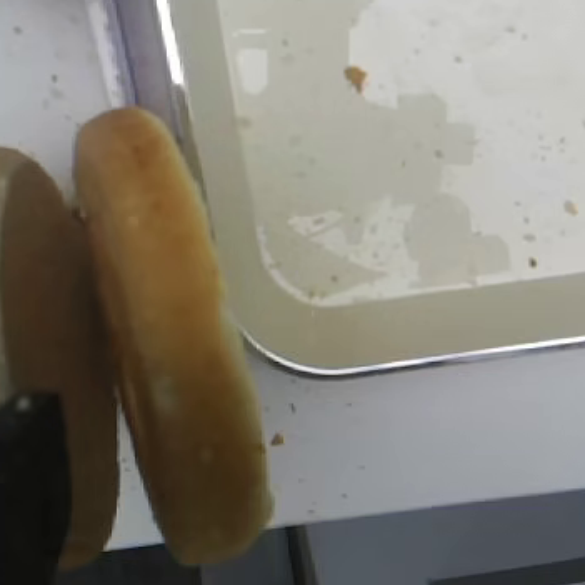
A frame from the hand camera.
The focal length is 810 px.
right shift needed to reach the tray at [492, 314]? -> yes
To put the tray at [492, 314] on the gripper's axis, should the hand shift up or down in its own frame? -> down
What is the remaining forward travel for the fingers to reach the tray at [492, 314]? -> approx. 0.092 m
